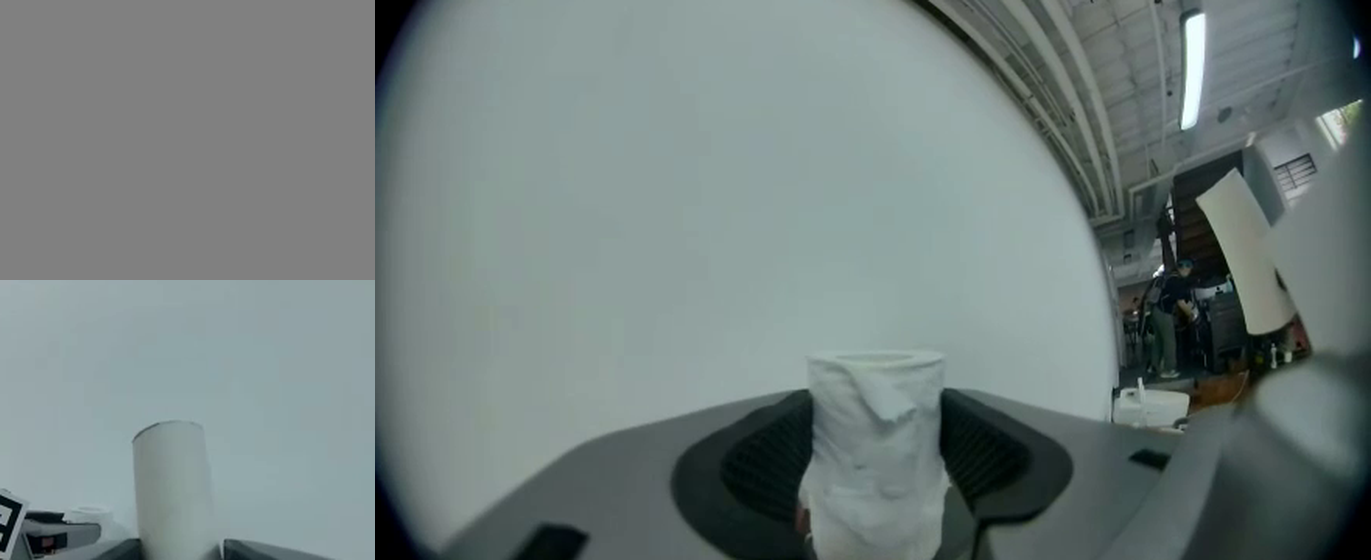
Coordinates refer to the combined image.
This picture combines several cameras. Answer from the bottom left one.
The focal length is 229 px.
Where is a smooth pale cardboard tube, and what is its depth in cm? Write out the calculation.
Pixel: (177, 515)
Edge pixels: (137, 530), (218, 523)
Size in pixels = √((218 − 137)² + (530 − 523)²) = 81 px
Actual size ≈ 4.1 cm
Depth = focal length × actual size / size in pixels = 229 × 4.1 / 81 = 11.6 cm
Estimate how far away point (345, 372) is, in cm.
39.5
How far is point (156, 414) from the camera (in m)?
0.409
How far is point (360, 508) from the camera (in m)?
0.328
